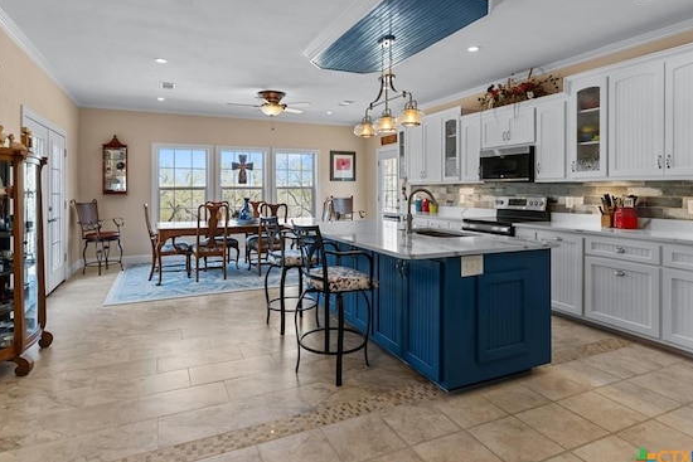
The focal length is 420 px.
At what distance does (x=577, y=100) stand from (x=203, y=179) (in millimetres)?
5951

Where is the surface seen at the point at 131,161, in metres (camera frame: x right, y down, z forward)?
(-3.63, -1.17, 6.94)

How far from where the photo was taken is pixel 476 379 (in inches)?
105

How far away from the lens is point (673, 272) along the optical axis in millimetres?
3167

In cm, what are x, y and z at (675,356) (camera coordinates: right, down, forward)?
(246, 94, 320)

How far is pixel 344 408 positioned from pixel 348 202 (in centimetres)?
605

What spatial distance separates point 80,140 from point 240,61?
12.6 feet

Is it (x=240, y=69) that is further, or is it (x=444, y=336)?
(x=240, y=69)

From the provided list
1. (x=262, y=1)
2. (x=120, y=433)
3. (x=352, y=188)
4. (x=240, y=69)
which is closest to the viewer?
(x=120, y=433)

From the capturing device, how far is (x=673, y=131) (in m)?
3.37

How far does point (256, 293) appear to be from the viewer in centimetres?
501

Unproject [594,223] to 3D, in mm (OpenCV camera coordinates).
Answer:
(2483, -81, 4243)

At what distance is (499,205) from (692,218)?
1.90 meters

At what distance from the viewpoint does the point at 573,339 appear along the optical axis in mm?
3558

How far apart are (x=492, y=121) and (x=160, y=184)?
5483 mm

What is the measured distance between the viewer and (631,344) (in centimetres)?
345

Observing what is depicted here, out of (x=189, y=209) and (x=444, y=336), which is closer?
(x=444, y=336)

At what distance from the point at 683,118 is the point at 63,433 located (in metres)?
4.68

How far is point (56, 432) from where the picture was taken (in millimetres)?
2182

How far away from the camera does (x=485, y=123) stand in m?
5.23

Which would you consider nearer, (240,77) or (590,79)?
(590,79)

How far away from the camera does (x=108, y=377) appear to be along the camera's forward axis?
9.24 ft

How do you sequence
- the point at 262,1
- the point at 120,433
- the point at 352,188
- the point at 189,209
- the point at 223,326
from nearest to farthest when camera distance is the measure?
the point at 120,433
the point at 262,1
the point at 223,326
the point at 189,209
the point at 352,188
